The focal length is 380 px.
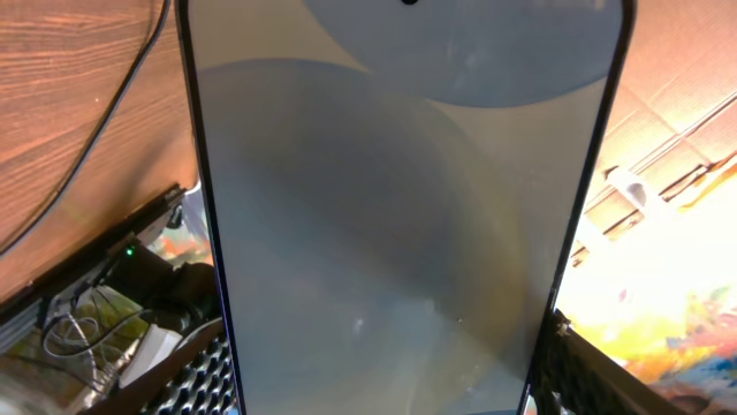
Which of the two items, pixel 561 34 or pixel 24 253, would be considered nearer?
pixel 561 34

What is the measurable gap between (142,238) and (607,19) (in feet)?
1.86

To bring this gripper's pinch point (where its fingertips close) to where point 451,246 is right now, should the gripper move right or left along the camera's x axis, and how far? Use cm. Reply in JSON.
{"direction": "right", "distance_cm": 1.7}

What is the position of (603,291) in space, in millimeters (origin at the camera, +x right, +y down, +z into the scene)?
(655, 231, 1036)

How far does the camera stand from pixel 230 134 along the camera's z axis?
67mm

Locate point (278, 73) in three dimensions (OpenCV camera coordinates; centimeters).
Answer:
(-1.5, -2.3, 6.3)

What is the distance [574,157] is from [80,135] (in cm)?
36.3

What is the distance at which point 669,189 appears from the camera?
0.86 m

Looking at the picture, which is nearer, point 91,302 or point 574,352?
point 574,352

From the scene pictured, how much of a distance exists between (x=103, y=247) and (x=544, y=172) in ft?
1.71

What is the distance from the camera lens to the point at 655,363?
1.13 meters

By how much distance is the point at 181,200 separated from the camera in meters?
0.61

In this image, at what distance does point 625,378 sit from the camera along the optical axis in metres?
0.07

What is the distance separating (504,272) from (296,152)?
4.8 centimetres

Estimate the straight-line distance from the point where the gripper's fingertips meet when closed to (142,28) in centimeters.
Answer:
31.1

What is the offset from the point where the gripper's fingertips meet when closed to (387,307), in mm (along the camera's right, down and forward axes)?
(5, -13, -15)

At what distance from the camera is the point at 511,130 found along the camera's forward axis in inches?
2.61

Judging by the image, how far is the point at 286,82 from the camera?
63 millimetres

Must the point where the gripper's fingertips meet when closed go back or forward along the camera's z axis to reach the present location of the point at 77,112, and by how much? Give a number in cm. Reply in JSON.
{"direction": "forward", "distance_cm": 18.7}

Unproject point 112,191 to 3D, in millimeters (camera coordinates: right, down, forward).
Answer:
(-286, -18, 412)

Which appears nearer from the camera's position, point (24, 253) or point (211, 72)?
point (211, 72)

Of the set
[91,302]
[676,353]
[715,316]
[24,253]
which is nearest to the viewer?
[24,253]

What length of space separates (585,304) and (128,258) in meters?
1.13

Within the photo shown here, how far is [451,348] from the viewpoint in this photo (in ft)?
0.28

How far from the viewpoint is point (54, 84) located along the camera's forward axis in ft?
0.81

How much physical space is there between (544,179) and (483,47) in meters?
0.03

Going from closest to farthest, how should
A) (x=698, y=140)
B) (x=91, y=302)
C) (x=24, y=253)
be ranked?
1. (x=24, y=253)
2. (x=91, y=302)
3. (x=698, y=140)
